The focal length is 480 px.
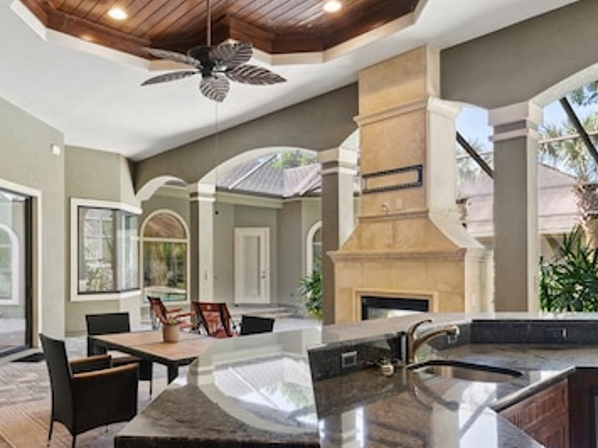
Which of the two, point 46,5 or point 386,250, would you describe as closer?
point 46,5

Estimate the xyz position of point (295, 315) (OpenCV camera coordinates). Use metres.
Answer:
(-0.13, 2.24, 11.59)

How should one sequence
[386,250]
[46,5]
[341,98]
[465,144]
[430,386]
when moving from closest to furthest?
[430,386] → [46,5] → [386,250] → [341,98] → [465,144]

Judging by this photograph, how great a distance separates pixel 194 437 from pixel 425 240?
13.1ft

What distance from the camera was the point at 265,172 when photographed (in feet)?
39.1

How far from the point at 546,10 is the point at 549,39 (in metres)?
0.23

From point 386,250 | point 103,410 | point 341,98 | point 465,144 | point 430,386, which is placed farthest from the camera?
point 465,144

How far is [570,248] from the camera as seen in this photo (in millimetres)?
4633

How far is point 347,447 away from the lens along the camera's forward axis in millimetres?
1303

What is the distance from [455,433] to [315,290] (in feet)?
20.9

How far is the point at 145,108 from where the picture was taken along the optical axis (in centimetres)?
619

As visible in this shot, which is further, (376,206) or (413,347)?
(376,206)

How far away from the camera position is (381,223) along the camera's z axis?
5065 millimetres

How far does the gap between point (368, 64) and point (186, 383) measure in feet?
14.8

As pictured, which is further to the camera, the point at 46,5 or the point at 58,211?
the point at 58,211

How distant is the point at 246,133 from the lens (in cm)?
705

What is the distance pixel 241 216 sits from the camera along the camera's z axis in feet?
40.5

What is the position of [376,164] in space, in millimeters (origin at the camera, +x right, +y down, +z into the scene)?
(770, -600, 5157)

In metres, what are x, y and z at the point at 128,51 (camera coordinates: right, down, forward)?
(-1.72, -1.71, 4.80)

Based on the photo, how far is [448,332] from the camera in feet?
7.79

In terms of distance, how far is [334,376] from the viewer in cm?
205

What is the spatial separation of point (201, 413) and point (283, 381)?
36 cm

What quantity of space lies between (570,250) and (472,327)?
2.22 metres
